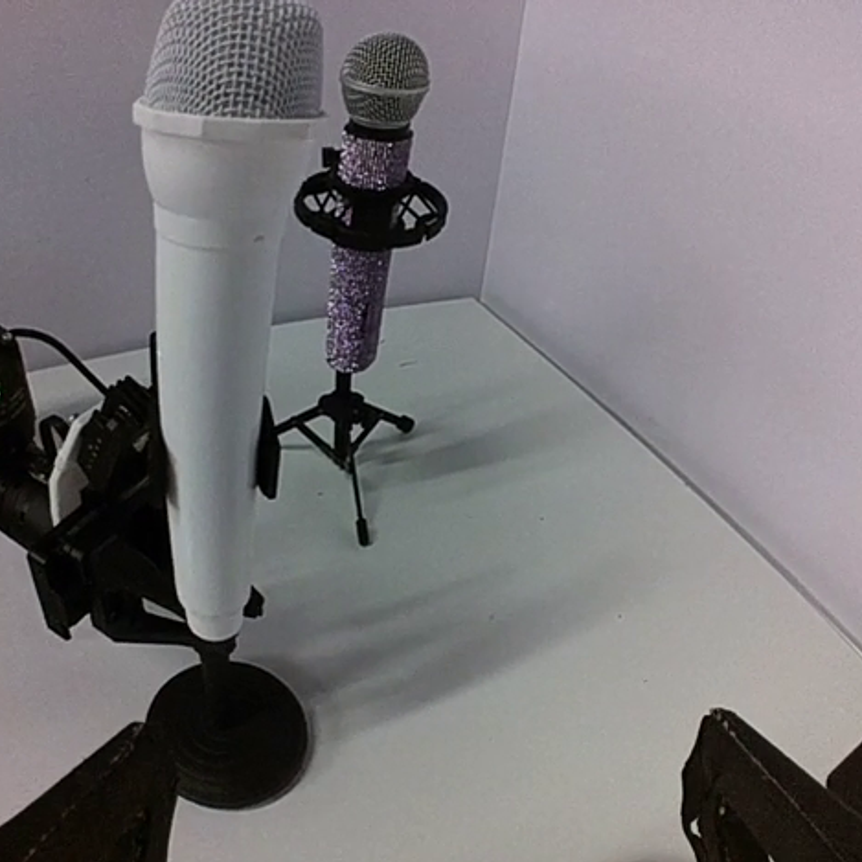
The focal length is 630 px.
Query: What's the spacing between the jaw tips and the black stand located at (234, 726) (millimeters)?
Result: 338 millimeters
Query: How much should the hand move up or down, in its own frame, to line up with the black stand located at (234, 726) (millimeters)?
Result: down: 247 millimeters
